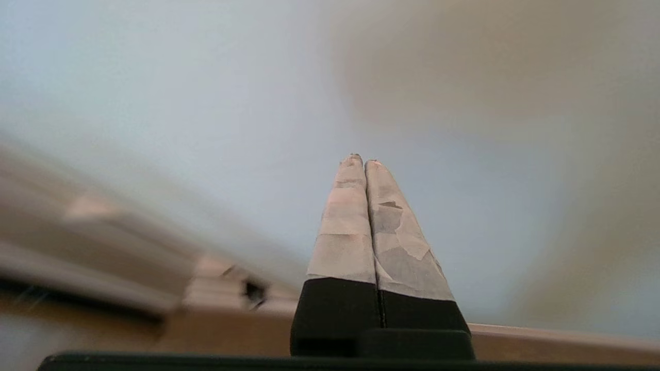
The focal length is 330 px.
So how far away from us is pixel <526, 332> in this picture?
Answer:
Maybe 0.776 metres.
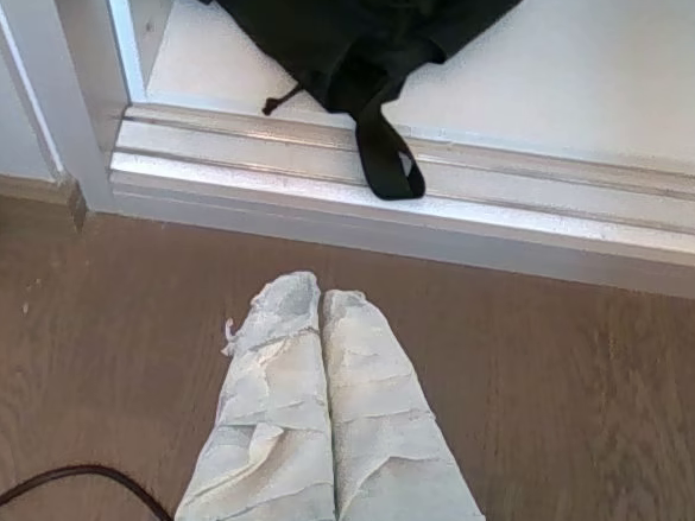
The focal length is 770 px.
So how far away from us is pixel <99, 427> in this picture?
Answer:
Maybe 0.724 metres.
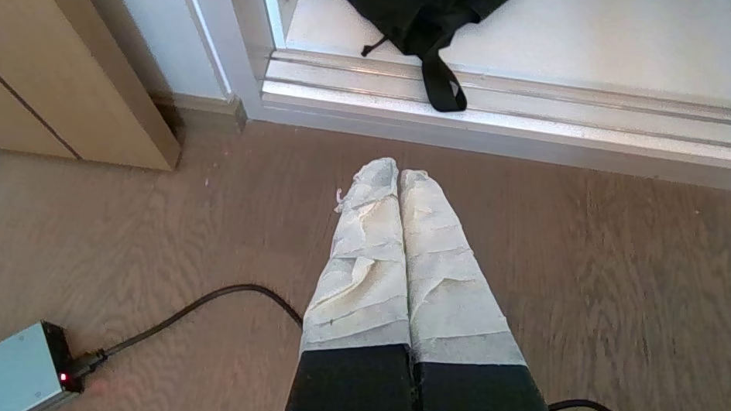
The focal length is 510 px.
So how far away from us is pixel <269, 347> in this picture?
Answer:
Maybe 0.709 metres.
